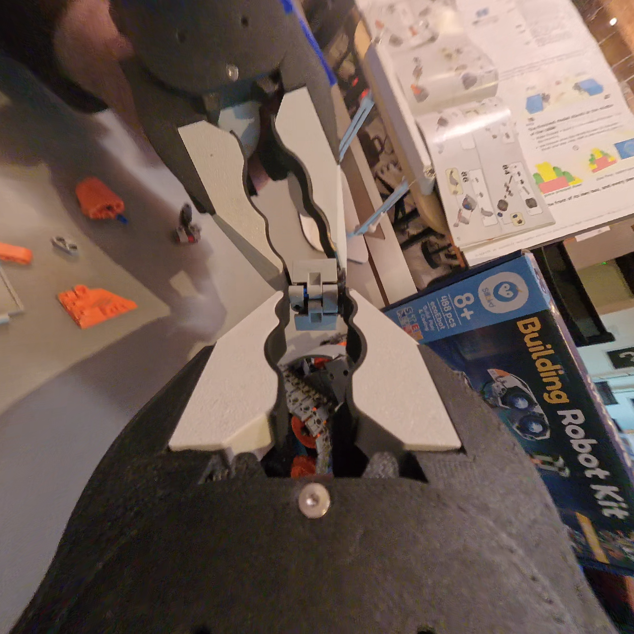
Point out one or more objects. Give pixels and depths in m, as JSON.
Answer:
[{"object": "small grey hinged block", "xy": [314, 291], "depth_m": 0.140}]

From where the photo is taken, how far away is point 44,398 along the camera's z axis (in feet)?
0.54

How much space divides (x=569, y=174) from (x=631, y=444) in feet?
15.80

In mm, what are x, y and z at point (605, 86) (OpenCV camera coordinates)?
(378, -303, 349)

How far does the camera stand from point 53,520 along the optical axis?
0.494ft

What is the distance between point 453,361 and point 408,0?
0.49 meters

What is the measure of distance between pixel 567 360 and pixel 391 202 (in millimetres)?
286

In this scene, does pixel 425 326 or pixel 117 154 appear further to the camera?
pixel 425 326

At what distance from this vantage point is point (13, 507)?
0.14m

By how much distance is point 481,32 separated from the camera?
0.36 meters

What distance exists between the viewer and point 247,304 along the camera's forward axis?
29.0 centimetres

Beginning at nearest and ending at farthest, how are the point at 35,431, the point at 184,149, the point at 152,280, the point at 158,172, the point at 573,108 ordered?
the point at 184,149 → the point at 35,431 → the point at 152,280 → the point at 158,172 → the point at 573,108

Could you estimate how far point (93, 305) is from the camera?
195 millimetres

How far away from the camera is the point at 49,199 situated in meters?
0.20

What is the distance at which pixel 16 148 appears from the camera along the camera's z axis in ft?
0.64

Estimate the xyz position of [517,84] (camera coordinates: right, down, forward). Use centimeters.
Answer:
(26.2, -30.4, 34.8)

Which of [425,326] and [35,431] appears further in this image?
[425,326]

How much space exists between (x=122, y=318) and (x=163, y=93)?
155 millimetres
